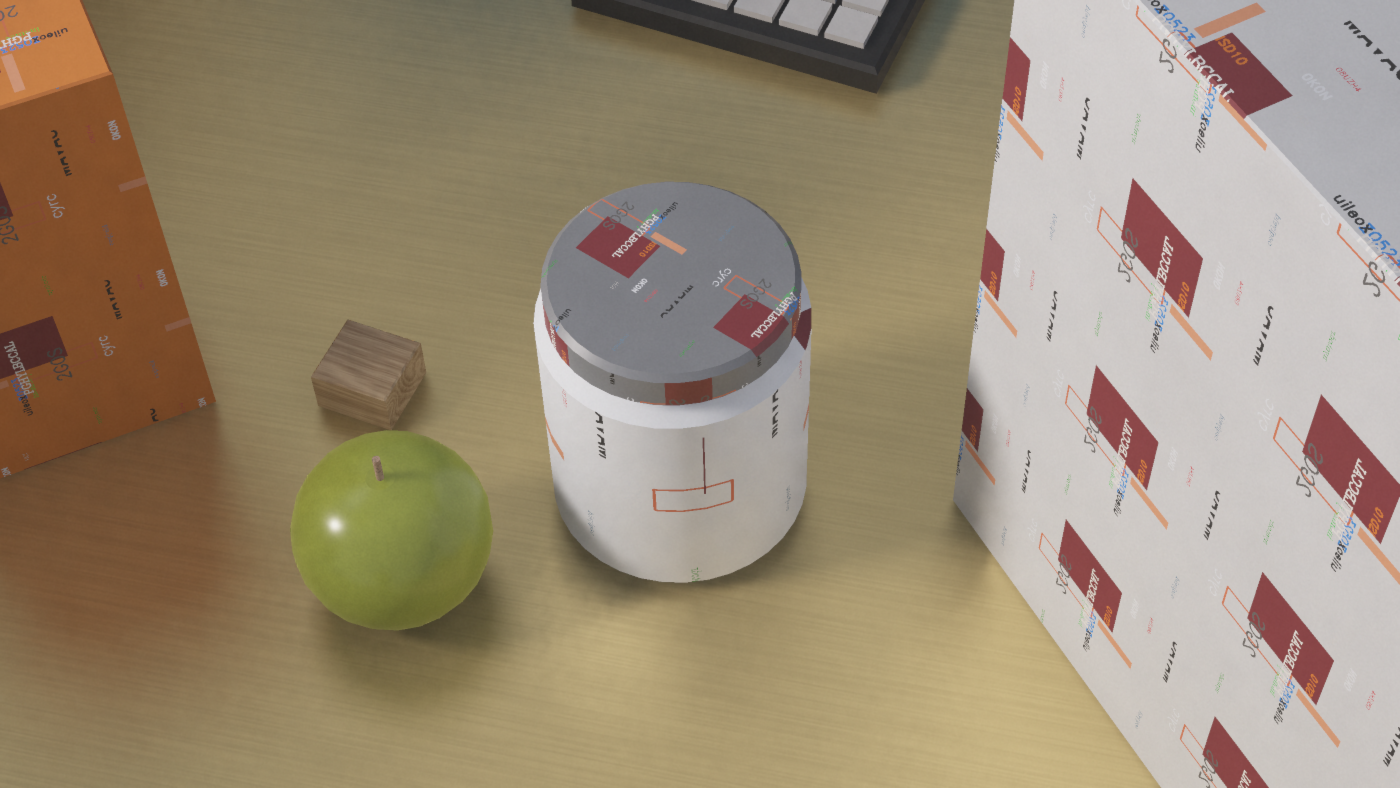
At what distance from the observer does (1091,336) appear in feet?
2.07

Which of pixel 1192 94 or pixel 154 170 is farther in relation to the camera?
pixel 154 170

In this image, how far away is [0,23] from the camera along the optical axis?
692 millimetres

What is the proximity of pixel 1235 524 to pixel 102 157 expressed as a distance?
13.93 inches

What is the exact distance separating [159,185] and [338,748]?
0.26 metres

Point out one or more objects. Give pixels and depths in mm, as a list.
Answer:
- jar (675, 380): 674 mm

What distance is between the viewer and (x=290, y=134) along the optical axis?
887 millimetres

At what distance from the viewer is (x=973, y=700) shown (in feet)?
2.41

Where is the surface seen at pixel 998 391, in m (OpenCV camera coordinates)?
(0.091, -0.001, 0.707)

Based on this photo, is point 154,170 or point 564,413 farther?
point 154,170

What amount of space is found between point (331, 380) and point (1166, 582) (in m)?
0.30

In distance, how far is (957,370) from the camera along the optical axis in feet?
2.67

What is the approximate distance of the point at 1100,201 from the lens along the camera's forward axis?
0.60m

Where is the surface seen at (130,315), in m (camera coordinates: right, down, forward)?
(-0.188, -0.026, 0.759)

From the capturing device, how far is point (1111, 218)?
59.4cm

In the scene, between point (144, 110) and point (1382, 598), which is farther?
point (144, 110)

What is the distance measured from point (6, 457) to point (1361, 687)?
457mm

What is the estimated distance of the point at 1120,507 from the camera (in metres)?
0.66
